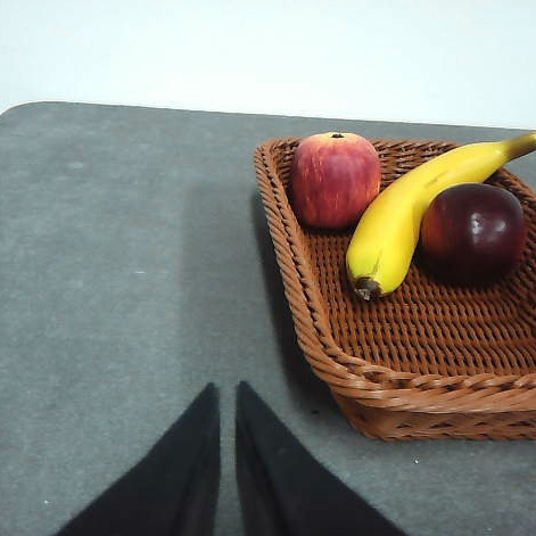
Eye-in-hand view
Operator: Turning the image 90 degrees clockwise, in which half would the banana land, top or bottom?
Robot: Bottom.
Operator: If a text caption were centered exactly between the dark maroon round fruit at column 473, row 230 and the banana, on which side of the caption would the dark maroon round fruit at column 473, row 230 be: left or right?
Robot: Right.
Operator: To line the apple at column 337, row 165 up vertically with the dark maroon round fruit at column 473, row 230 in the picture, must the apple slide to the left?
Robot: No.
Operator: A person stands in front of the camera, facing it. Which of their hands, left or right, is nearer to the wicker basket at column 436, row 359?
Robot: Left.
